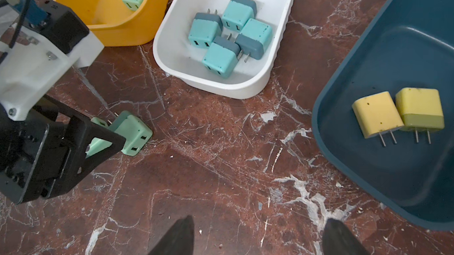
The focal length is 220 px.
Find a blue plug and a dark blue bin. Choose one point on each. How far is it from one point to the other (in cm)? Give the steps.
Blue plug: pixel (241, 11), depth: about 34.3 cm
Dark blue bin: pixel (439, 41), depth: about 30.8 cm
Offset across the image: about 28.2 cm
Depth offset = 34.3 - 30.8 = 3.5 cm
Total distance = sqrt(offset across the image^2 + depth offset^2) = sqrt(28.2^2 + 3.5^2) = 28.4 cm
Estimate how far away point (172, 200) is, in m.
0.288
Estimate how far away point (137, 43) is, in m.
0.367
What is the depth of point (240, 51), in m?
0.335
